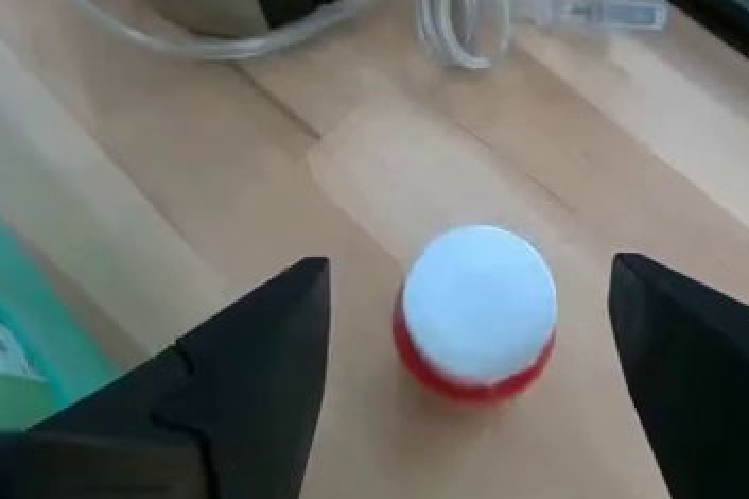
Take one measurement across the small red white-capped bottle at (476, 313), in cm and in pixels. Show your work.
Real size ≈ 2.7 cm
Edges: (404, 290), (553, 339)
Size in pixels = √((553 - 404)² + (339 - 290)²) = 157 px
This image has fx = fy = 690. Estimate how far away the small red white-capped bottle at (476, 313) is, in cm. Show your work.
Distance from the camera = focal length × real size / size in pixels = 690 × 2.7 / 157 = 11.9 cm
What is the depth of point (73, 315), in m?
0.220
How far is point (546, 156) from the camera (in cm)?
23.6
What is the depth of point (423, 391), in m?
0.208
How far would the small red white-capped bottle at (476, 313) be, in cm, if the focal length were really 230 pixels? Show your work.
Distance from the camera = focal length × real size / size in pixels = 230 × 2.7 / 157 = 4.0 cm
